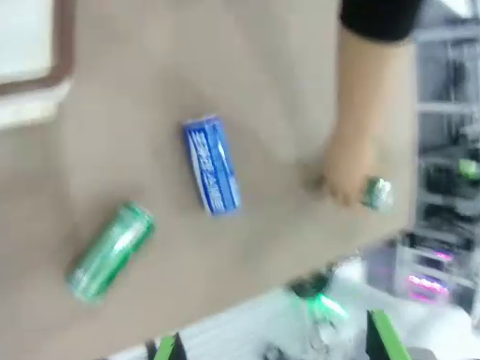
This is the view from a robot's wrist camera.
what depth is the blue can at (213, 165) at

The depth is 43.0 cm.

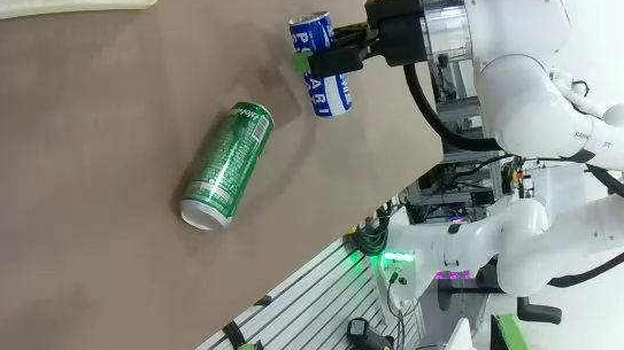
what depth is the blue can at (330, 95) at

The depth is 53.0 cm.

